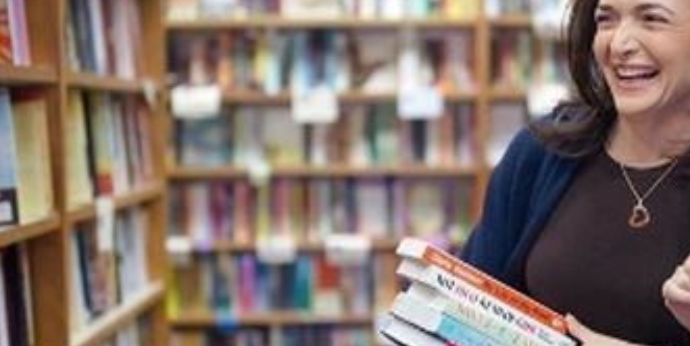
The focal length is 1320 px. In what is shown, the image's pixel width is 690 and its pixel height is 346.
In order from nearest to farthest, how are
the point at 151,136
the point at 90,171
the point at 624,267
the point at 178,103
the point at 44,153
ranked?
the point at 624,267 < the point at 44,153 < the point at 90,171 < the point at 151,136 < the point at 178,103

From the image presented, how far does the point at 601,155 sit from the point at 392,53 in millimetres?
3740

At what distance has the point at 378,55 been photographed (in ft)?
18.1

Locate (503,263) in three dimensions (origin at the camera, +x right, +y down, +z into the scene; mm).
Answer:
(222, 128, 1852)

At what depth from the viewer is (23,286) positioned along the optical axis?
2677 mm

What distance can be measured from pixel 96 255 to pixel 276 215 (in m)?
2.21

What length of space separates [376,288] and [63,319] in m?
2.79

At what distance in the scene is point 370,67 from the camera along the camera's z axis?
553 centimetres

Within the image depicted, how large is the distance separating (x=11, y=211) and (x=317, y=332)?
120 inches

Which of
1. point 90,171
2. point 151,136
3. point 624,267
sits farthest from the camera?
point 151,136

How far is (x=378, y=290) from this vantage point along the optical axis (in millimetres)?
5474

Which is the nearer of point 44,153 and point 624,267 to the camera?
point 624,267

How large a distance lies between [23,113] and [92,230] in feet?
2.16

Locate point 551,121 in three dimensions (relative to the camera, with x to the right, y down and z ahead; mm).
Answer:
(295, -74, 1880)

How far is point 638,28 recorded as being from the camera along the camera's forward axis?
1.72 metres

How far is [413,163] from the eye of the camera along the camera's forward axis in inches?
213

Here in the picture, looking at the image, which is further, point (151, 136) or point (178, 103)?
point (178, 103)

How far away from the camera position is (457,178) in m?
5.51

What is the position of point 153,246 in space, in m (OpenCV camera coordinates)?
(-0.57, 0.22, 4.09)

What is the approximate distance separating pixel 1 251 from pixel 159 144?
1.50 m

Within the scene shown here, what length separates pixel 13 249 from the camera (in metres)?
2.65

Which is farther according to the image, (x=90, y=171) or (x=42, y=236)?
(x=90, y=171)

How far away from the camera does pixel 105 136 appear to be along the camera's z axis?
347 cm
